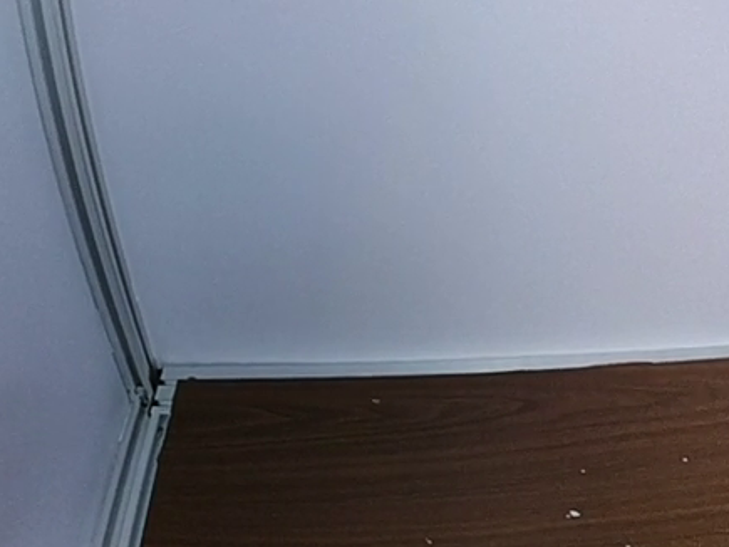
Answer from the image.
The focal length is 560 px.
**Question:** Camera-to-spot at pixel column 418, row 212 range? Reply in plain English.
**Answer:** Approximately 494 millimeters.

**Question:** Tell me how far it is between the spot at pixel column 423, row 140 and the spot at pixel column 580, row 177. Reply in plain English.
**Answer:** I'd say 148 millimeters.

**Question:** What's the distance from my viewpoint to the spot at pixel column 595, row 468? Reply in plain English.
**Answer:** Roughly 458 millimeters.

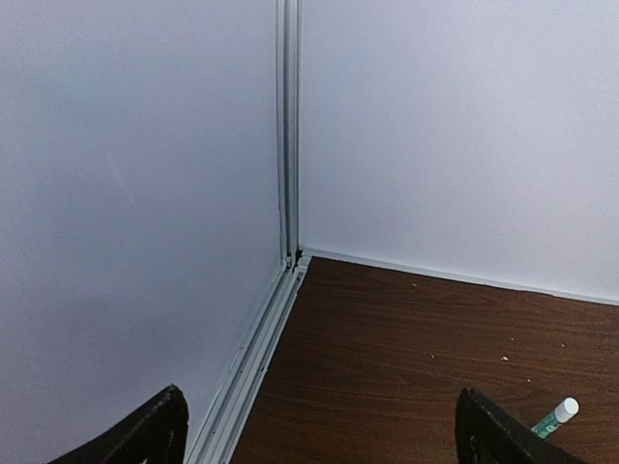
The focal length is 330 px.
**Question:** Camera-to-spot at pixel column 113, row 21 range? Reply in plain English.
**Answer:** Approximately 146 millimeters.

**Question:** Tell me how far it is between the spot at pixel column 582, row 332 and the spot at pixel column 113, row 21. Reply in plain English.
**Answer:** I'd say 783 millimeters.

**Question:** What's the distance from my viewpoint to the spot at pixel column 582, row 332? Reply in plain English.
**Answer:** Roughly 470 millimeters.

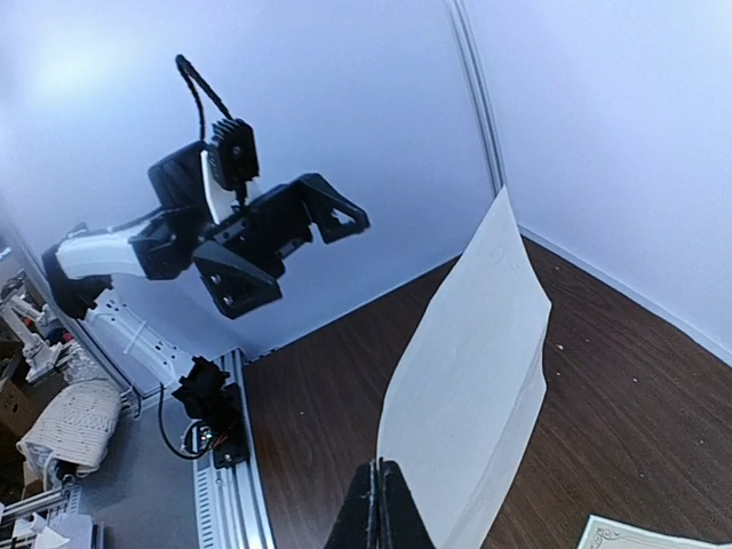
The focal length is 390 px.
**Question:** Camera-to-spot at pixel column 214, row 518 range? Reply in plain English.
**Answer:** Approximately 492 millimeters.

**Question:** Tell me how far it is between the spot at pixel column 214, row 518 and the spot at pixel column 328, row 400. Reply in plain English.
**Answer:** I'd say 284 millimeters.

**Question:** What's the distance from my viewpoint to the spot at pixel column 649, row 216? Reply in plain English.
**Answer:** Roughly 511 millimeters.

